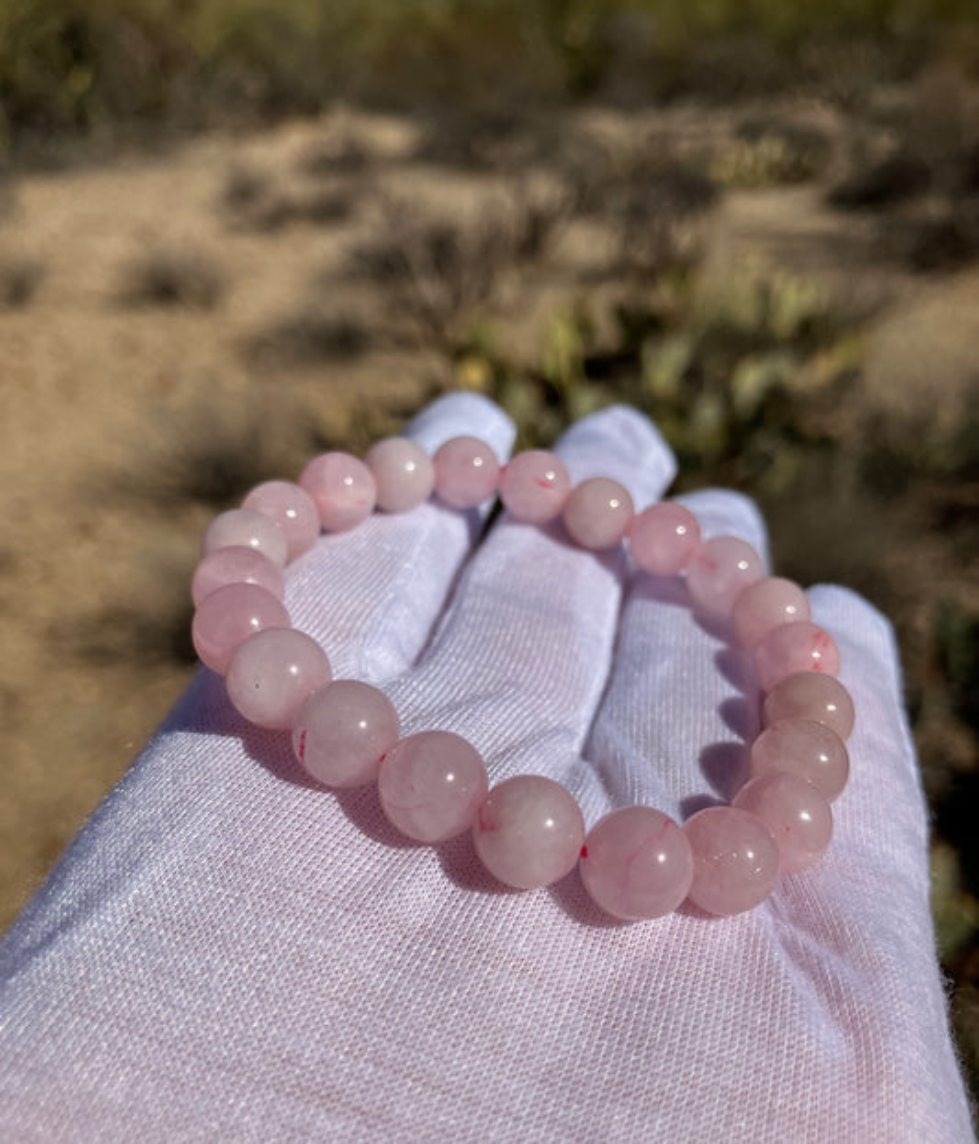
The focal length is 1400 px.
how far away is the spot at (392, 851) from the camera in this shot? approx. 0.106 meters
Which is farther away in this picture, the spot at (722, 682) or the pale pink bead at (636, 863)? the spot at (722, 682)
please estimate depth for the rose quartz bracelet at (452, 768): approx. 0.106 meters
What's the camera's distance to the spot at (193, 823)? approx. 0.103 meters
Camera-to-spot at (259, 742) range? approx. 0.112 meters
